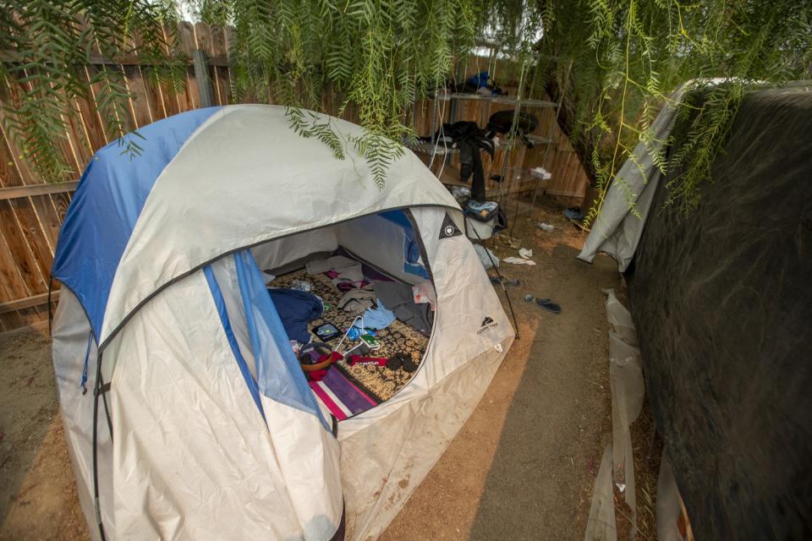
what is the distance from camera to the black jacket hanging at x=469, y=152 minus the distance to the spot at pixel x=128, y=347
Round it. ~1.6 m
what is the distance from camera to the gray plastic sheeting at x=642, y=189 minus the distance to the spot at pixel x=754, y=51
Round it. ~1.7 m
what is the distance from camera to the spot at pixel x=296, y=161 minus the distance to the spot at pixel x=160, y=309
Round it. ~0.3 m
